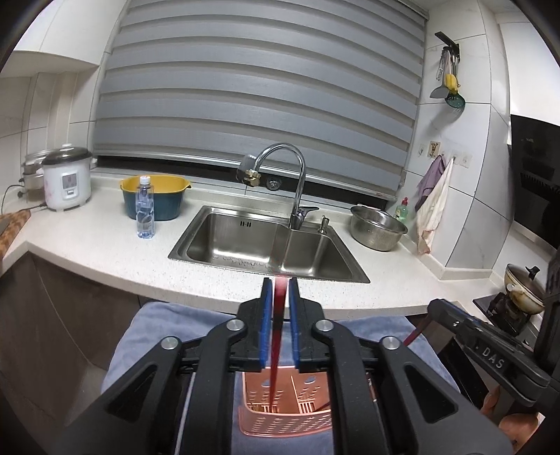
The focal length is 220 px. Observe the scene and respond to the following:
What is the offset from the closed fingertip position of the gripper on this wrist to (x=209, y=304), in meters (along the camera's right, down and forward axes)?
(-0.152, 0.130, 0.292)

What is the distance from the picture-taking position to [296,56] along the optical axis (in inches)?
29.11

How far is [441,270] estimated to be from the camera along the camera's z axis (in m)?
0.676

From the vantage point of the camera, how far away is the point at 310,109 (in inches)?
33.54

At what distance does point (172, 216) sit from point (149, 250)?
217 mm

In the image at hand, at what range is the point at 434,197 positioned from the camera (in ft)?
2.378

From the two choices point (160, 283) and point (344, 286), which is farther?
point (344, 286)

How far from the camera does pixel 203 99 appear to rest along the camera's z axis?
0.782 meters

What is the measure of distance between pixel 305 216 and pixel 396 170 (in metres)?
0.587

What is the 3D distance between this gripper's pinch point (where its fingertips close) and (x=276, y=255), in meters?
0.811

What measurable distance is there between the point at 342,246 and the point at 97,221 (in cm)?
91.6

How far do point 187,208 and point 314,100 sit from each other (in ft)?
2.364

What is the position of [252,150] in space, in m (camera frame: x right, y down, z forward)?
(-0.122, -0.338, 0.904)

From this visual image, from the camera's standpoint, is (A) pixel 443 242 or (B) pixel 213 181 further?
(B) pixel 213 181

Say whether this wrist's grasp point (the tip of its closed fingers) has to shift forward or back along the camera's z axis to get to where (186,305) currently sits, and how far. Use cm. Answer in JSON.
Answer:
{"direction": "forward", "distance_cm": 28.8}

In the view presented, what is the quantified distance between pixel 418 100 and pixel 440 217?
671 millimetres

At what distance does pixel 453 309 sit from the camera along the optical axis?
0.132m

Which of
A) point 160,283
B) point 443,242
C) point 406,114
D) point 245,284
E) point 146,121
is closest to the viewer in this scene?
point 160,283

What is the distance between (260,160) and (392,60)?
0.924 meters

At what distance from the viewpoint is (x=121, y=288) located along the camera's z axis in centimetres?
39.2

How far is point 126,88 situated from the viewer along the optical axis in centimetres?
68.1

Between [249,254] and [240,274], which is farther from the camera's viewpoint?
[249,254]

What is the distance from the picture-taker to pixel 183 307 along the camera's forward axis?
0.415 m

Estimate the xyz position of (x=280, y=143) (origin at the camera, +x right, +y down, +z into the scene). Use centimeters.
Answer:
(0.0, -27.9, 68.3)

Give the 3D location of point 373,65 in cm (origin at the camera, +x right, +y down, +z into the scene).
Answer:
(45.7, -79.7, 76.7)

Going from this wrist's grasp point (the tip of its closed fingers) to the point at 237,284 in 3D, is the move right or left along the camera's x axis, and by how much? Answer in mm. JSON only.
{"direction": "left", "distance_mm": 99}

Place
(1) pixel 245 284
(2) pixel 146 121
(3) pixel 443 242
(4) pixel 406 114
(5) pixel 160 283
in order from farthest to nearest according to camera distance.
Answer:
(4) pixel 406 114
(2) pixel 146 121
(3) pixel 443 242
(1) pixel 245 284
(5) pixel 160 283
